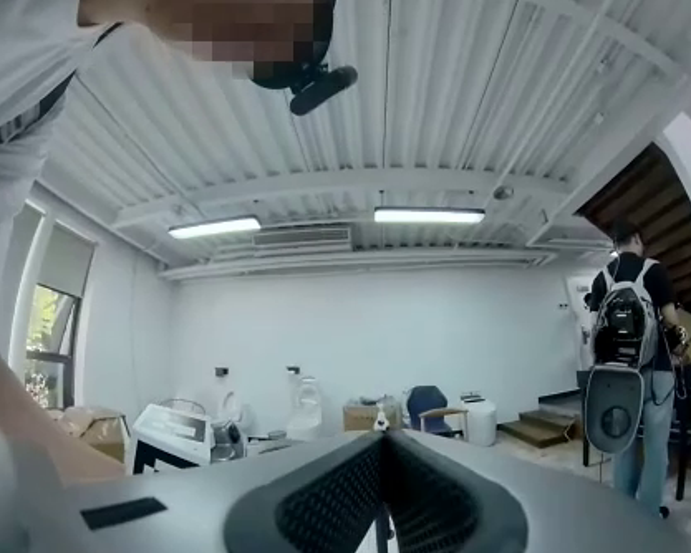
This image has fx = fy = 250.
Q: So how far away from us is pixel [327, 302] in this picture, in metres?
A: 3.711 m.
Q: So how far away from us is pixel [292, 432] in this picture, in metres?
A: 2.511 m.
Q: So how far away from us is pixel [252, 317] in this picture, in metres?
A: 3.769 m.
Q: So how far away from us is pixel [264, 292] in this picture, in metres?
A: 3.886 m.
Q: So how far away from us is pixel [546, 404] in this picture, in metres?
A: 2.630 m.
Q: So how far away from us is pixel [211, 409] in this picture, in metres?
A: 3.344 m.
